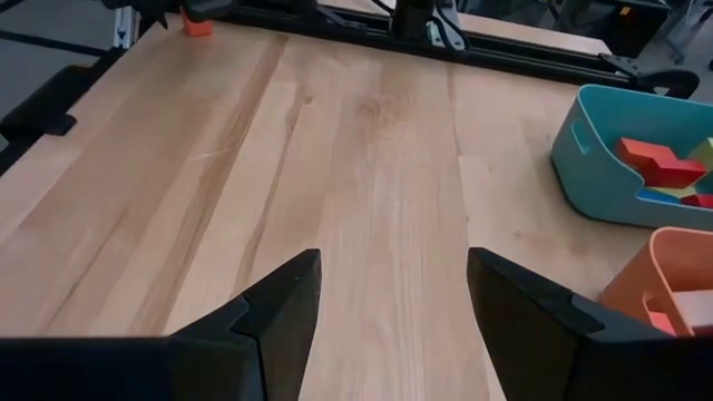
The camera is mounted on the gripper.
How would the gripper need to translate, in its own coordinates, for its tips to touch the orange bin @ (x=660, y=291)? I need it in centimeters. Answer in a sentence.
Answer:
Head 19.5 centimetres to the right, 8.7 centimetres down and 11.2 centimetres forward.
